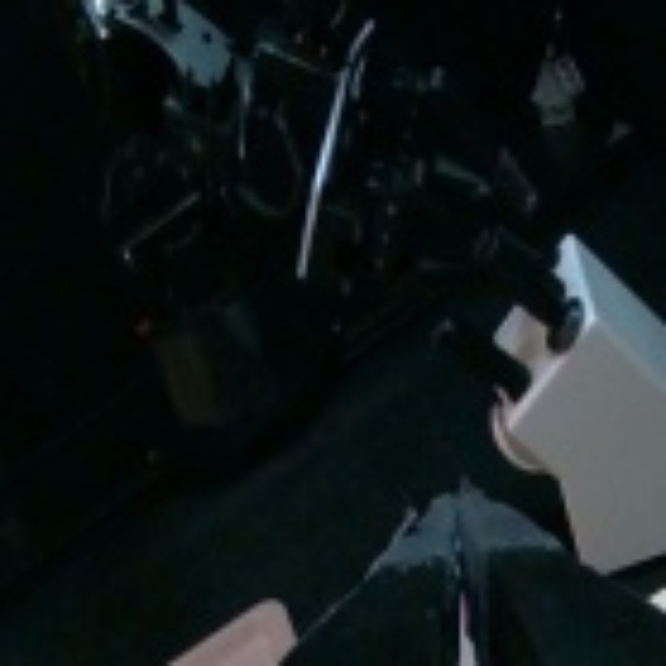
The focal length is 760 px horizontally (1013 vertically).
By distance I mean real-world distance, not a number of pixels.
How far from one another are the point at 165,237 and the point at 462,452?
0.248 meters

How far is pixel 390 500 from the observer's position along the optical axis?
1.536 ft

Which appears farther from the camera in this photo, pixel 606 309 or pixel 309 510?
pixel 309 510

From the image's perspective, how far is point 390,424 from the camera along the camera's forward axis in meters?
0.526

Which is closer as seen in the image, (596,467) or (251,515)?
(596,467)

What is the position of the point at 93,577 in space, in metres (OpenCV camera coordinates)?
(-0.179, 0.139, 0.580)

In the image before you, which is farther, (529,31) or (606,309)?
(529,31)

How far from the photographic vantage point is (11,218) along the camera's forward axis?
0.640 metres

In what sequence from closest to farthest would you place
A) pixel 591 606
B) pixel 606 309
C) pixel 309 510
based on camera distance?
pixel 591 606 → pixel 606 309 → pixel 309 510

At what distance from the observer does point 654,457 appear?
1.052 feet

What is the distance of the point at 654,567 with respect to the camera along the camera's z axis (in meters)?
0.337

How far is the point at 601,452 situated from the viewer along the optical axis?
32.4 cm

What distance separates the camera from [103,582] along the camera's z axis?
1.859 ft

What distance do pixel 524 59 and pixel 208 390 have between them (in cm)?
34.5

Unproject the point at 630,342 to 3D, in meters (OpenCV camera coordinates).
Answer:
(0.128, 0.003, 0.315)

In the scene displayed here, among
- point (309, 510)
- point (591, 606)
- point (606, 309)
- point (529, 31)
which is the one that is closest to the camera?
point (591, 606)

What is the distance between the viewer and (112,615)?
0.533m

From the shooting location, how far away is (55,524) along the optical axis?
2.105ft

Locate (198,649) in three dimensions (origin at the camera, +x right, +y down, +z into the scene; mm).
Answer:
(-80, 142, 450)

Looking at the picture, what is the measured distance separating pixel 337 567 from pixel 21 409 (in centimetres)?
35.9

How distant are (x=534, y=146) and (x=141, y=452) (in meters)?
0.389

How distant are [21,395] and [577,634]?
660 millimetres

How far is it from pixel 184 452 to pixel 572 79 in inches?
15.57
